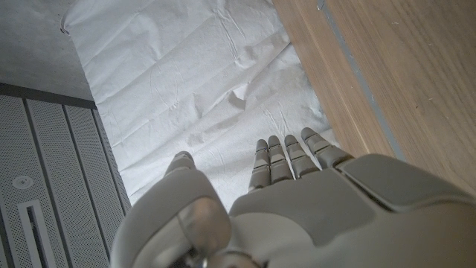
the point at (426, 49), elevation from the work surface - 0.0 inches.
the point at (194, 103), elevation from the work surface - 16.1 inches.
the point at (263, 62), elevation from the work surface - 4.3 inches.
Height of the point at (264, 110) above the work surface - 6.6 inches.
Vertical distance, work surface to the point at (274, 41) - 2.0 inches.
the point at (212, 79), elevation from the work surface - 11.9 inches.
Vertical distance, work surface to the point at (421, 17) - 0.0 inches.
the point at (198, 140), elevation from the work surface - 16.9 inches.
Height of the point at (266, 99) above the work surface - 5.8 inches.
